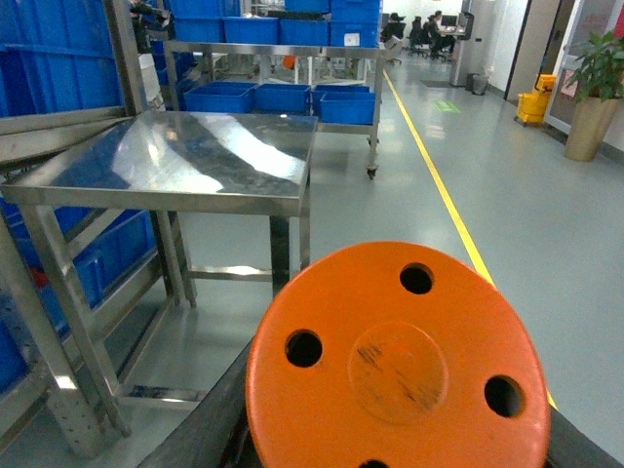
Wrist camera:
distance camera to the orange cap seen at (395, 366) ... 0.069m
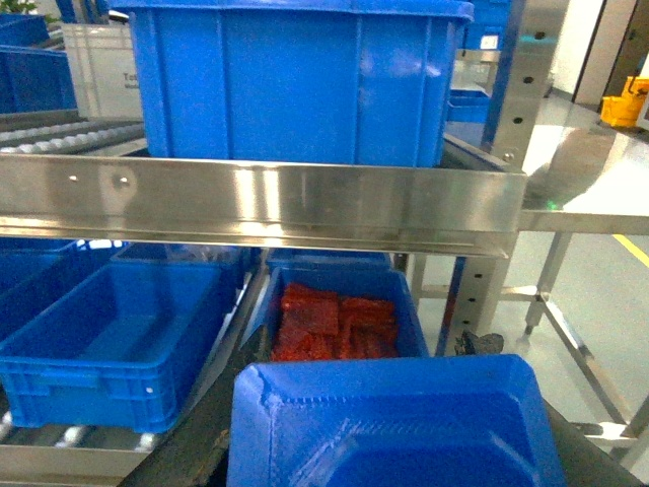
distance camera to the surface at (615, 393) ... 1.112m
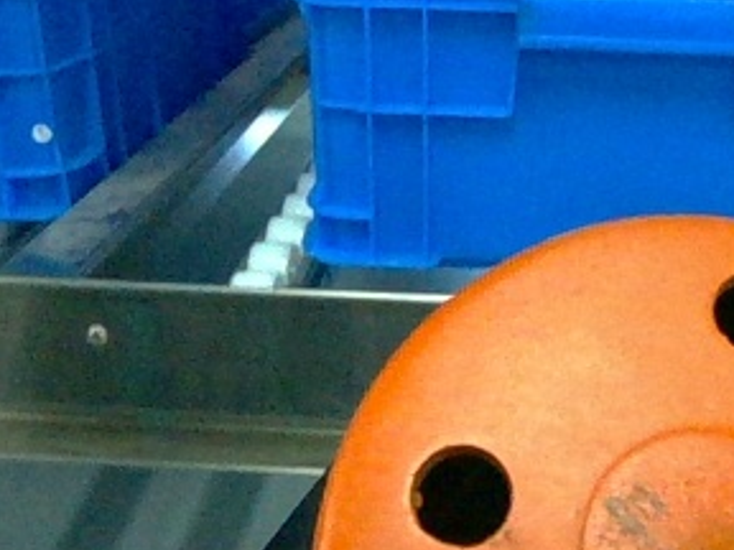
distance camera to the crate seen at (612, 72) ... 0.447m
